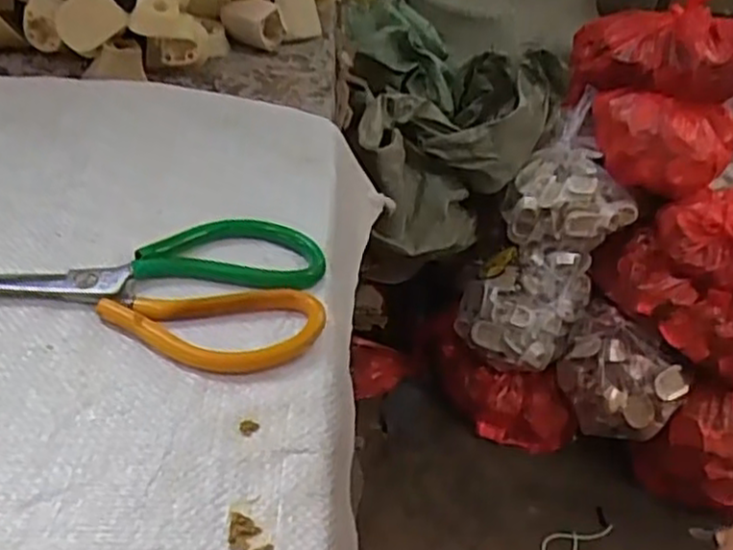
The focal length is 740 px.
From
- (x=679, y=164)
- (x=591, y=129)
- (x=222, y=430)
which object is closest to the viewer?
(x=222, y=430)

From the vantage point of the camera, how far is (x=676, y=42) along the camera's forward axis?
1.135 meters

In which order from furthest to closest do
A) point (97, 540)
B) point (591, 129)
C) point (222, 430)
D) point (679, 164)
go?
point (591, 129)
point (679, 164)
point (222, 430)
point (97, 540)

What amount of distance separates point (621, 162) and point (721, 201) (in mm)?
156

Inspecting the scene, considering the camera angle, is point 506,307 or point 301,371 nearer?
point 301,371

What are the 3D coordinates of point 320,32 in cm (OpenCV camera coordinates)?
(-4.1, -21.3, 65.4)

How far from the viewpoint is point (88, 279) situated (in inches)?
14.84

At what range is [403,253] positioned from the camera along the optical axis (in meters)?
1.136

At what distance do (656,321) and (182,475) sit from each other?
992 millimetres

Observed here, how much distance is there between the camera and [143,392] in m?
0.338

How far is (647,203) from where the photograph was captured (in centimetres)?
116.0

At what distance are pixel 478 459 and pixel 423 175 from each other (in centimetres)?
46.3

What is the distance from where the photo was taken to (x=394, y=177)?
1.053 meters

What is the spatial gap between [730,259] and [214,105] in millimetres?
850

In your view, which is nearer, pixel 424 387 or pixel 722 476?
pixel 722 476

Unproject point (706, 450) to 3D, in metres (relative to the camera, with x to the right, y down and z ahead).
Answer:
(0.521, 0.268, 1.138)

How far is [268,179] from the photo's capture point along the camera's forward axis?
471mm

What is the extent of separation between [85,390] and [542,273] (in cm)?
93.2

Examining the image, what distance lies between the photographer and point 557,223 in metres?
1.155

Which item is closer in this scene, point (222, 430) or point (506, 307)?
point (222, 430)

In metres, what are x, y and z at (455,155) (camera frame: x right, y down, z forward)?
(0.136, -0.182, 1.129)

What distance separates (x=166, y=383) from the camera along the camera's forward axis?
1.124 ft

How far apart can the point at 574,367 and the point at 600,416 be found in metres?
0.088
